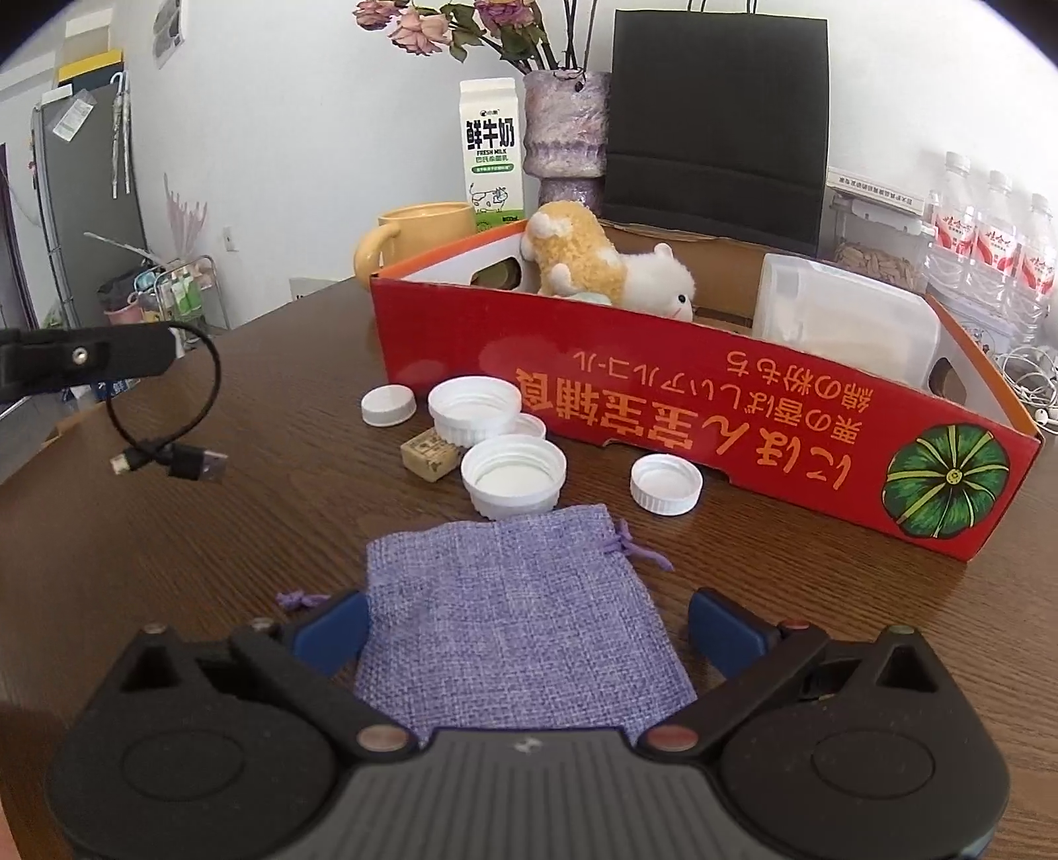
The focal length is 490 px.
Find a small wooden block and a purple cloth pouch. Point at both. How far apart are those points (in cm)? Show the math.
Small wooden block: pixel (430, 454), depth ≈ 21.0 cm
Purple cloth pouch: pixel (523, 612), depth ≈ 14.9 cm
Offset in the image plane ≈ 6.6 cm
Depth offset = 21.0 - 14.9 = 6.1 cm
Straight-line distance = sqrt(offset in the image plane^2 + depth offset^2) = sqrt(6.6^2 + 6.1^2) = 9.0 cm
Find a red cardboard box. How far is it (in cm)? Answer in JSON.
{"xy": [695, 411], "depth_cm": 19.2}
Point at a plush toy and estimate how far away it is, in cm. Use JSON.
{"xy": [596, 268], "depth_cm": 30.2}
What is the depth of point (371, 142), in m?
0.78
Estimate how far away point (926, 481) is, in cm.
15.3
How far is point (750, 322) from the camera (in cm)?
36.1
